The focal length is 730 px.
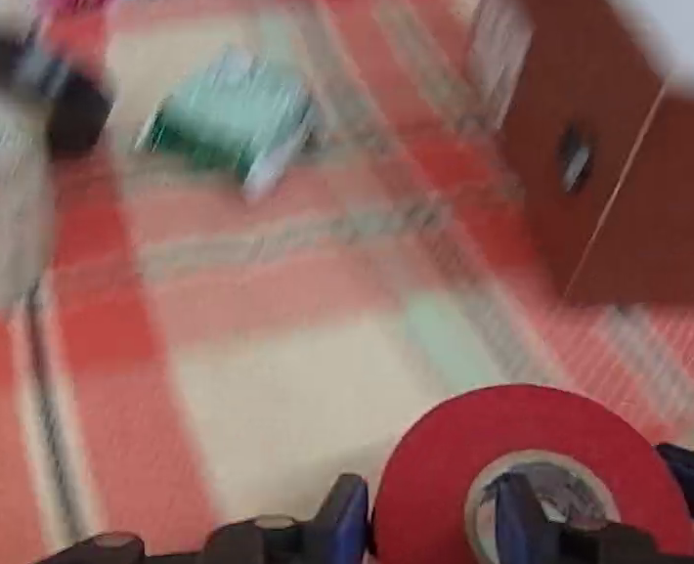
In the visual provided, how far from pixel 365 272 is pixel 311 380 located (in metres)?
0.051

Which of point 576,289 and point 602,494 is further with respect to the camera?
point 576,289

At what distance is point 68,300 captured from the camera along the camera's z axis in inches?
9.20

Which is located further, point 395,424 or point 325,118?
point 325,118

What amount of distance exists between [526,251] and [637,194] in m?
0.070

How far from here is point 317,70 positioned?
342 mm

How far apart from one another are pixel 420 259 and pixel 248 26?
177 mm

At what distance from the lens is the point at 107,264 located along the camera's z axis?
0.808ft

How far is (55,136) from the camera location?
10.48 inches

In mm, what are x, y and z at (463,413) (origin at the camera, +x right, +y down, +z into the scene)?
(24, 27, 146)

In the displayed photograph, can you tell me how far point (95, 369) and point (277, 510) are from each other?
73mm

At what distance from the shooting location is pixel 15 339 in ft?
0.722

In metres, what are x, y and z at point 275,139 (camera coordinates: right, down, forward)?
(-0.028, -0.054, 0.272)

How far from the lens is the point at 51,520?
0.180 m

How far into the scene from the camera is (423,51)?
363 mm

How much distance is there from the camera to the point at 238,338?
0.231 metres

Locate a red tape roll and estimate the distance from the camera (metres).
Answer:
(427, 517), 0.131 metres

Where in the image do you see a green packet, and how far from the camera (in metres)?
[234, 112], 0.275 metres

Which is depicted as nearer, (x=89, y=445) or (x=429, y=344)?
(x=89, y=445)
